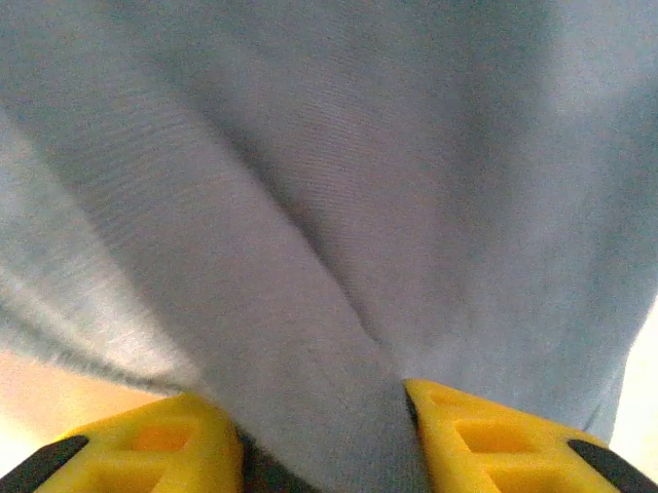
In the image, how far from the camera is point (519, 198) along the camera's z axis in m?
0.143

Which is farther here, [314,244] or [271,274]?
[314,244]

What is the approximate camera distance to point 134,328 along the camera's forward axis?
0.071m

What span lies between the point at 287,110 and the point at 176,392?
6.3cm

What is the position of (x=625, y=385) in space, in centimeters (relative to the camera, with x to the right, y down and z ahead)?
(16.8, 7.5, 22.1)

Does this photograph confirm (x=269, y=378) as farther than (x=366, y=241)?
No

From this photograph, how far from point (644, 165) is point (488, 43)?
0.091 metres

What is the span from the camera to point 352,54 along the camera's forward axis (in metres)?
0.099

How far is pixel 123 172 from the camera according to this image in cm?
6.8

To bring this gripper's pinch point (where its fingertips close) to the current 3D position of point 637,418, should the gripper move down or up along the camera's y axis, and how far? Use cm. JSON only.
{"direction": "down", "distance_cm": 6.9}

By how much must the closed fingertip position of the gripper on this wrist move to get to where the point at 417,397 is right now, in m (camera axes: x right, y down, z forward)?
(0.018, -0.005, -0.015)

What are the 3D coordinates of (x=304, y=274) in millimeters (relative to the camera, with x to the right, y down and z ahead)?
(-4, 5, 86)

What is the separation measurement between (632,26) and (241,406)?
17.4 cm

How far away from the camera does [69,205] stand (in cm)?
6.5

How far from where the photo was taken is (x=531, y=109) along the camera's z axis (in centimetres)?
13.6

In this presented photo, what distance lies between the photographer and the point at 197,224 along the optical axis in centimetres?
7.3

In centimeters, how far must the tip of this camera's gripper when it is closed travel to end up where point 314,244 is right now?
3.6

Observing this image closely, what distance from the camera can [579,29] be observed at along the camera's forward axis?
5.28 inches

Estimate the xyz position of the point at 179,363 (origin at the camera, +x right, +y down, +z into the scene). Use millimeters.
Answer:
(-26, 20, 72)

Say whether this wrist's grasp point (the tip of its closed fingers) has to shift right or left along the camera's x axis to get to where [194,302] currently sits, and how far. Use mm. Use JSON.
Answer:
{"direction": "left", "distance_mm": 23}

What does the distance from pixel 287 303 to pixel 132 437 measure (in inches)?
1.36

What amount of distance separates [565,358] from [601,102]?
0.336ft

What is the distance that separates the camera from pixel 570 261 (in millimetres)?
161

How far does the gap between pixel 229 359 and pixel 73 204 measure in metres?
0.037
